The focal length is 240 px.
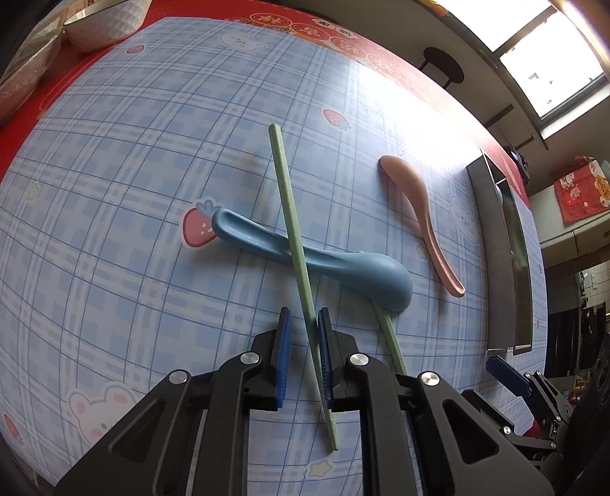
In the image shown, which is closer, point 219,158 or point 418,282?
point 219,158

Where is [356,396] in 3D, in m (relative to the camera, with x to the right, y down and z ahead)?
(0.017, 0.045, 0.064)

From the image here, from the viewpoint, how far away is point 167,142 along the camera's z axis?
0.133 m

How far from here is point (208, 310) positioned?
0.385 ft

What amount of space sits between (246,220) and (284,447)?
0.140 meters

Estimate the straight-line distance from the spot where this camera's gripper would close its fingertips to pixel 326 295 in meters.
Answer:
0.022

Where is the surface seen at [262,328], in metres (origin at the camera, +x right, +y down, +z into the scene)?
(-0.023, 0.042, 0.125)

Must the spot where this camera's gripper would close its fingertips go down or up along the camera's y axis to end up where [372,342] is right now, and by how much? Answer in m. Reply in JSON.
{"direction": "down", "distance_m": 0.025}

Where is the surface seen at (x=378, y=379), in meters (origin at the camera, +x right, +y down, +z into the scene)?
(0.024, 0.040, 0.064)

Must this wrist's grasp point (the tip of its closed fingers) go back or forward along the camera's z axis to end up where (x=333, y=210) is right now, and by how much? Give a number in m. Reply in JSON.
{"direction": "forward", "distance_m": 0.033}

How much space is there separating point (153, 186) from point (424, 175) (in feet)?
0.827

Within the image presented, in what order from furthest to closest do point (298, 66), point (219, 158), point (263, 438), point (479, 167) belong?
point (479, 167) → point (298, 66) → point (219, 158) → point (263, 438)

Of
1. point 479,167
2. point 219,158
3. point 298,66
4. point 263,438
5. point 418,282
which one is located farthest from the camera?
point 479,167

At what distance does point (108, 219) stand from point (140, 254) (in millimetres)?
35

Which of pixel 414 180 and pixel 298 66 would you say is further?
pixel 298 66

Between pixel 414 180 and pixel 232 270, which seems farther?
pixel 414 180

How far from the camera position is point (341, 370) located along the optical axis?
0.247 feet

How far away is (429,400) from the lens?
5.3cm

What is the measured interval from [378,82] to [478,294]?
311mm

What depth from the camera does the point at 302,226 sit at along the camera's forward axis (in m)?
0.151

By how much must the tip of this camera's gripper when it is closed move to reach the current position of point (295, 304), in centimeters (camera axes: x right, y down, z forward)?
(-0.4, -0.5, 0.5)

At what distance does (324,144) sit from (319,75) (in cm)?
12.0

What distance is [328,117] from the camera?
0.193 meters

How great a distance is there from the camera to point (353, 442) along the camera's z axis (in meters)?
0.121

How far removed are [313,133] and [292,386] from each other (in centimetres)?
18.8

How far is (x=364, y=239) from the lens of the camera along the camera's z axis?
16.6 centimetres

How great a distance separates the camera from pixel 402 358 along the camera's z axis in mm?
144
